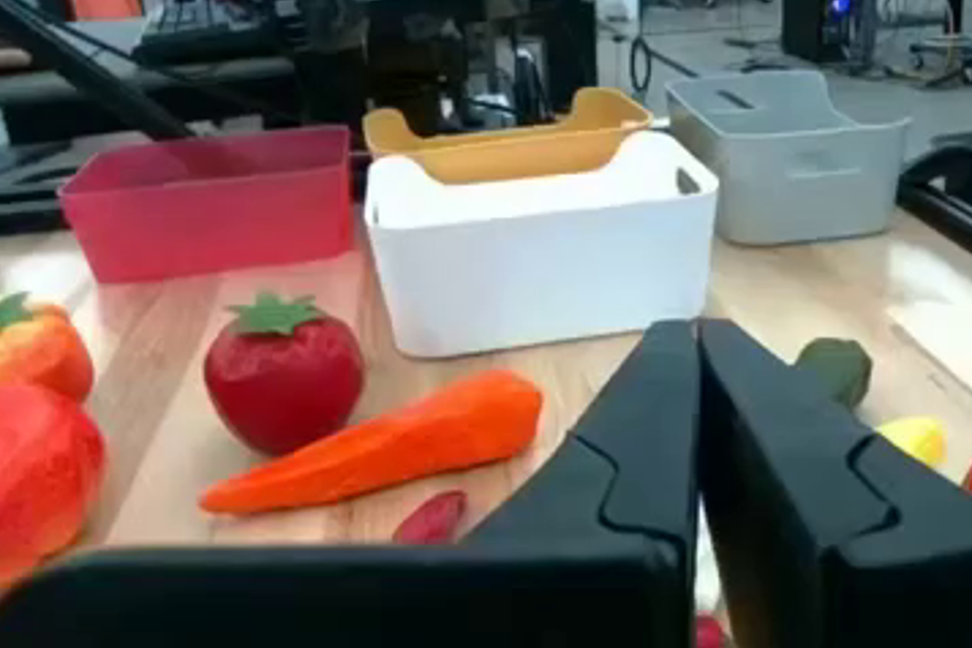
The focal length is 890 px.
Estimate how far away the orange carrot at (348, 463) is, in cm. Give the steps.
True size ≈ 14.1 cm
Edge pixels: (208, 510), (541, 399)
Size in the image = √((541 - 208)² + (510 - 399)²) = 351 px
Distance = focal length × true size / size in the image = 890 × 14.1 / 351 = 35.8 cm
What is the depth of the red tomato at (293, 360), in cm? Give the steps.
True size ≈ 6.4 cm
Edge pixels: (242, 440), (323, 314)
Size in the image = √((323 - 242)² + (440 - 314)²) = 150 px
Distance = focal length × true size / size in the image = 890 × 6.4 / 150 = 38.0 cm
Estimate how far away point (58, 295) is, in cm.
56.3
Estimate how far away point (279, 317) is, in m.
0.389
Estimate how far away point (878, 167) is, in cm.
60.7
